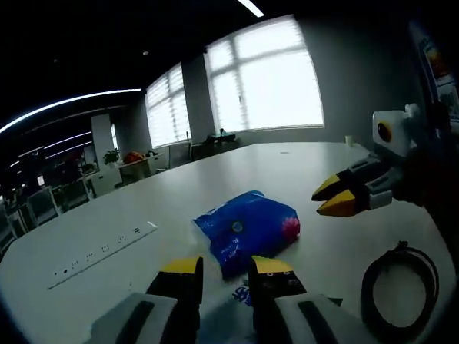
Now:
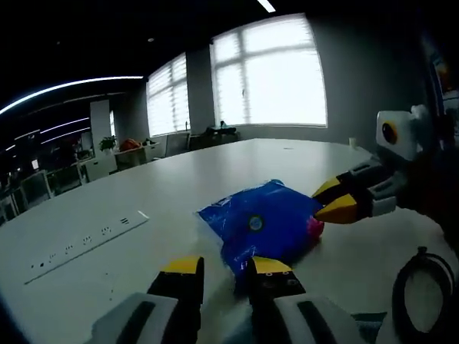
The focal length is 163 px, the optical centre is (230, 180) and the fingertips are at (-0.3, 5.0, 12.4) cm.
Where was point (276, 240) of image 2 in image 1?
[256, 240]
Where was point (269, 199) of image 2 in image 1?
[247, 207]
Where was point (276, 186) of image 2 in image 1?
[253, 196]
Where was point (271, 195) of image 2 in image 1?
[249, 204]
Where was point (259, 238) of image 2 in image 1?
[242, 239]
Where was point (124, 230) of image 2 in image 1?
[136, 239]
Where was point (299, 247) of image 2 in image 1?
[278, 243]
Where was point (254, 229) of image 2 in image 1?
[236, 232]
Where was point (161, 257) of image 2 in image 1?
[167, 260]
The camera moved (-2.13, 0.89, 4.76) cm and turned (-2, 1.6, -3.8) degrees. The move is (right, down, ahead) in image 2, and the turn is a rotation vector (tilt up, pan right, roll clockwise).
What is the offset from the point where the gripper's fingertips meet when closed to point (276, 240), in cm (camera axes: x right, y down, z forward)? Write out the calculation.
Match in image 1: (256, 240)
Lens distortion: small
Without the rotation = (256, 240) rotated by (2, -1.6, 3.8) degrees = (247, 235)
Disparity in x = 247 - 276 = -29 px
Pixels from centre = 247 - 230 = 17 px
Depth = (focal length · move right - pixels from centre · move ahead) / disparity = (163 · (-2.13) - 17 · 4.76) / (-29) = (-347.19 - 80.92) / (-29) = -428.11 / (-29) = 14.8 cm
Right of the camera ≈ 4.5 cm
Down from the camera ≈ 5.9 cm
Offset = (right, down, depth) - fingertips = (4.5, 5.9, 14.8) - (-0.3, 5.0, 12.4) = (4.8, 0.9, 2.4) cm
Would the fingertips close on that exact spot? no
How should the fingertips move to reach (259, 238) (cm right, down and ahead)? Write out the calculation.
Match in image 1: (242, 239)
Lens distortion: small
Without the rotation = (242, 239) rotated by (2, -1.6, 3.8) degrees = (234, 233)
Disparity in x = 234 - 259 = -25 px
Pixels from centre = 234 - 230 = 4 px
Depth = (focal length · move right - pixels from centre · move ahead) / disparity = (163 · (-2.13) - 4 · 4.76) / (-25) = (-347.19 - 19.04) / (-25) = -366.23 / (-25) = 14.6 cm
Right of the camera ≈ 2.7 cm
Down from the camera ≈ 5.5 cm
Offset = (right, down, depth) - fingertips = (2.7, 5.5, 14.6) - (-0.3, 5.0, 12.4) = (3.0, 0.5, 2.2) cm
Would the fingertips close on that exact spot? no
